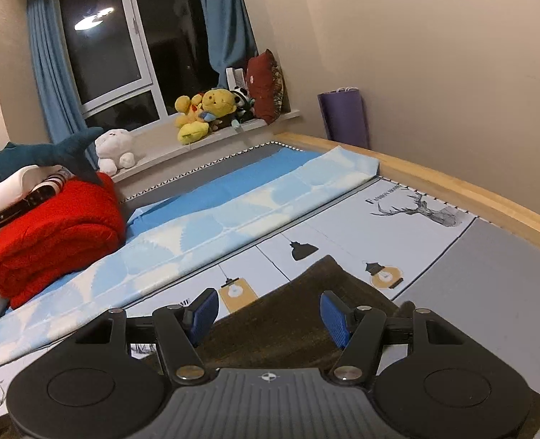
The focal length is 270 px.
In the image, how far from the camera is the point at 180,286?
0.551 metres

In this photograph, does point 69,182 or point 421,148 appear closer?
point 69,182

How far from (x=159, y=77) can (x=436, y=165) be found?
6.439 ft

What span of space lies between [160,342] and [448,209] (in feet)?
2.175

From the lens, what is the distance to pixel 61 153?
719mm

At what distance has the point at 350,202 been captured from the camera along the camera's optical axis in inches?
26.78

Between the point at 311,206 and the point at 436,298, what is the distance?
1.346 feet

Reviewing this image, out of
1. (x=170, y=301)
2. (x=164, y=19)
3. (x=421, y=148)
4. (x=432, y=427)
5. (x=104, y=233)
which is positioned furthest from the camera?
(x=164, y=19)

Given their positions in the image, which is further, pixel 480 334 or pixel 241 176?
pixel 241 176

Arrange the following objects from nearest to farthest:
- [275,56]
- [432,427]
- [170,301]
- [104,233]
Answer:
[432,427]
[170,301]
[104,233]
[275,56]

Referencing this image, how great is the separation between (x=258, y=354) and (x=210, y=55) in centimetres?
188.4

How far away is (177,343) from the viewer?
0.221ft

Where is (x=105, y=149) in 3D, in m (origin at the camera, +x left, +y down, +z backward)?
(0.807, -0.357, -1.113)

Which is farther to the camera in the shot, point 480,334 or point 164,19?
point 164,19

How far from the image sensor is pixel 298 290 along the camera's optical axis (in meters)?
0.438

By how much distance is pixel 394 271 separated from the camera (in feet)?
1.454

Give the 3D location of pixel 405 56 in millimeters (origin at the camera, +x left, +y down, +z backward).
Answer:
(-553, -678, -847)

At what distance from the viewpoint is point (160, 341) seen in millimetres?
68

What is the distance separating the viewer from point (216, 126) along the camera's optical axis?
136.3 centimetres

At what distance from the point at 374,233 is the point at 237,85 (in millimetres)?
1440

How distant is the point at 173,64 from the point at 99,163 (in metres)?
1.126

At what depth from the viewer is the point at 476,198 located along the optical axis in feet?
1.599

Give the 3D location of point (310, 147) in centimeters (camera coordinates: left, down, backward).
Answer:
(-17.1, -30.4, -109.1)
